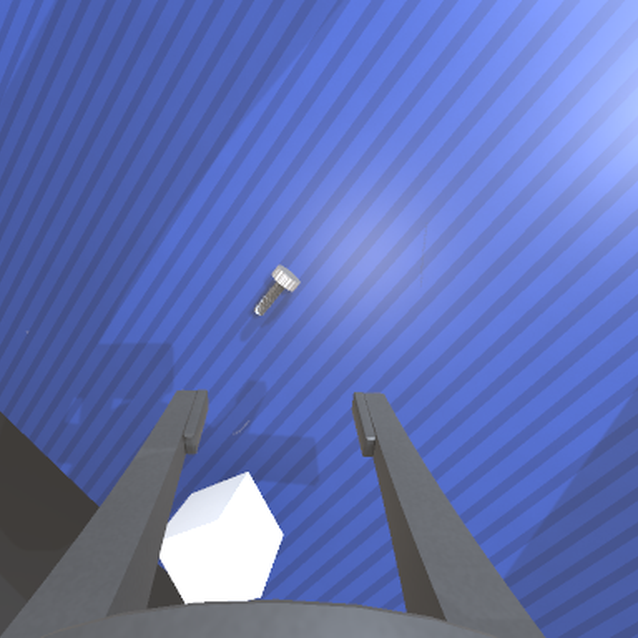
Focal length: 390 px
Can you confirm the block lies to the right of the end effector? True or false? false
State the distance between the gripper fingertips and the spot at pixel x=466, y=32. 14.5 cm
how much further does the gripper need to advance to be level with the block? 2.5 cm
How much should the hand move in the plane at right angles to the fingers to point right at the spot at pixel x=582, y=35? right by 10.1 cm, then up by 8.7 cm
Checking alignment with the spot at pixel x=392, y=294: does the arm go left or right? right
